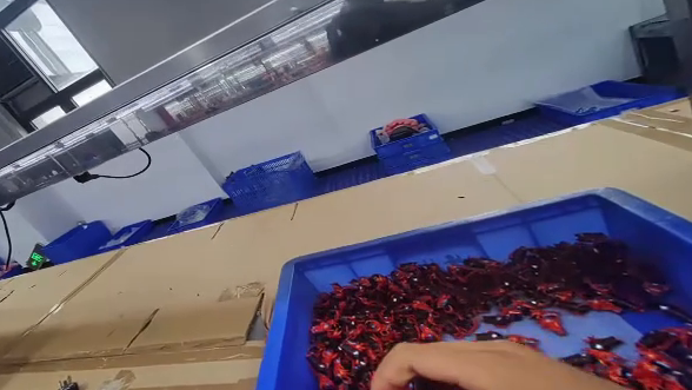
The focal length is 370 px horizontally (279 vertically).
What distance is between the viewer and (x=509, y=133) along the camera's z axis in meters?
3.532

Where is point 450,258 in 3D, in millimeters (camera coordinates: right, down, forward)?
(137, 117, 587)

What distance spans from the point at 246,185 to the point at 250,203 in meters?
0.250

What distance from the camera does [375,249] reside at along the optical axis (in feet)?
1.874

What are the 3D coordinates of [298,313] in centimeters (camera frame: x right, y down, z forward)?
(-6.6, 21.1, 50.5)

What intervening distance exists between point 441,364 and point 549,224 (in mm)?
389

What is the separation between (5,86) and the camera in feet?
9.165

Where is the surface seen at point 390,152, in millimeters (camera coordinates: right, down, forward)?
(277, -381, 2681)

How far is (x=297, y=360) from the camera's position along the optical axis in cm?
44.2

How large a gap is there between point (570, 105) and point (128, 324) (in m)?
3.680

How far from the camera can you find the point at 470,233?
0.558 metres

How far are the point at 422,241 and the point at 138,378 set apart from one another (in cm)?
57.0

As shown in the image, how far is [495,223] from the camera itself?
54.8 centimetres

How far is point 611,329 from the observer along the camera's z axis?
479 mm

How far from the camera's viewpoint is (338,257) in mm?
587

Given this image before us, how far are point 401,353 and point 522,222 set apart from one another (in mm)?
372

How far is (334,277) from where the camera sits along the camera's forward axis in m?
0.601
